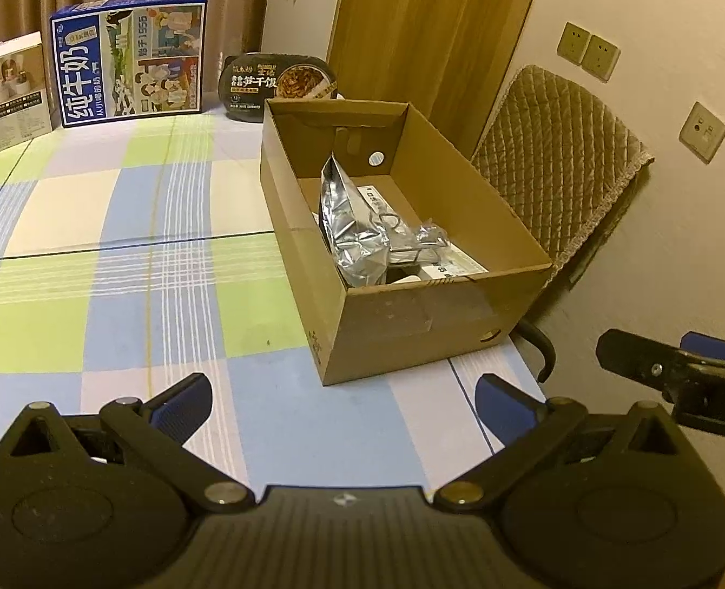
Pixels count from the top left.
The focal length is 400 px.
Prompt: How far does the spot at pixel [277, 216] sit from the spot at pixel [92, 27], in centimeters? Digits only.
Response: 48.2

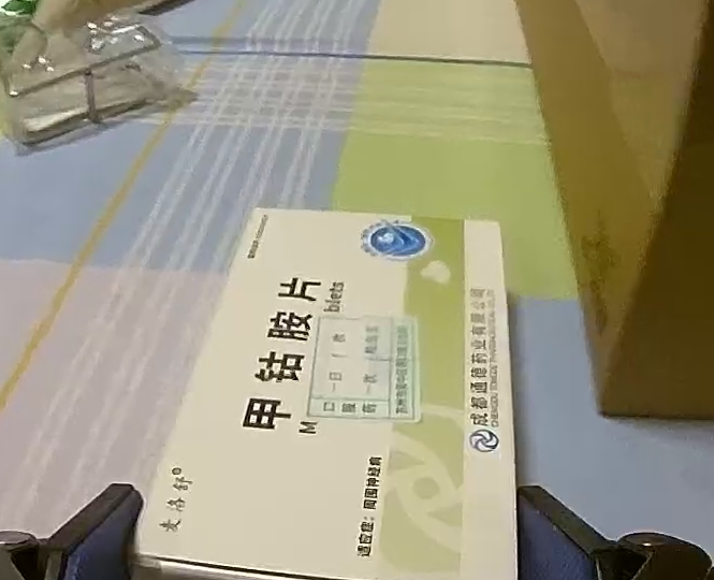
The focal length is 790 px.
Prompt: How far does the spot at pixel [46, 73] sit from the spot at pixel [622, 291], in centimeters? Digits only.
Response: 25.1

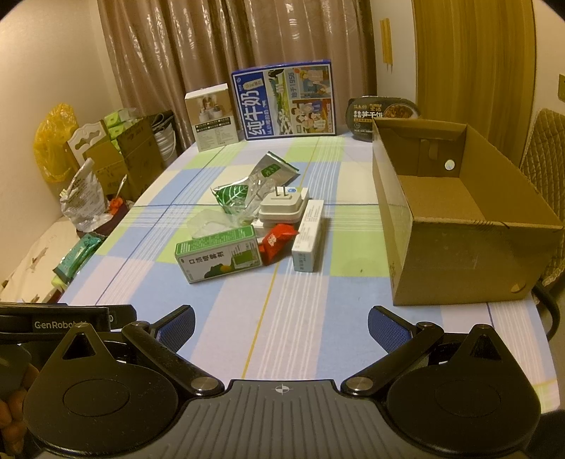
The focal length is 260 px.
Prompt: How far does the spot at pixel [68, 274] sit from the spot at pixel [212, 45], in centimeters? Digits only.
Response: 145.0

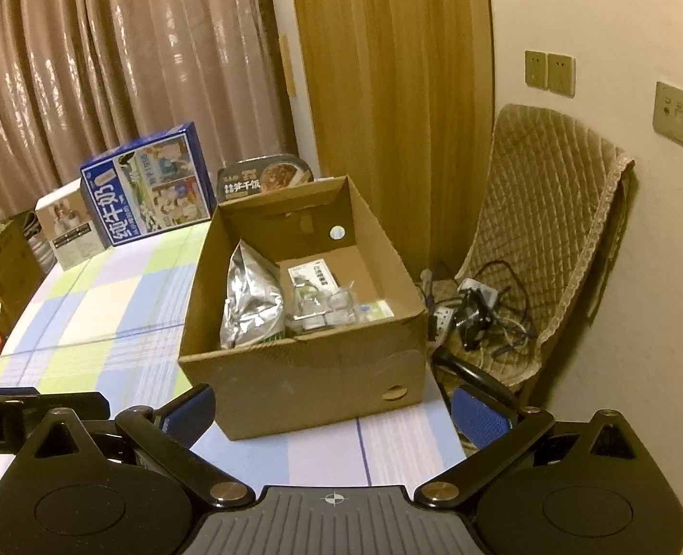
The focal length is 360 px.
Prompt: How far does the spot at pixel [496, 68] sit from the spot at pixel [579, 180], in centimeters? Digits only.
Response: 44.5

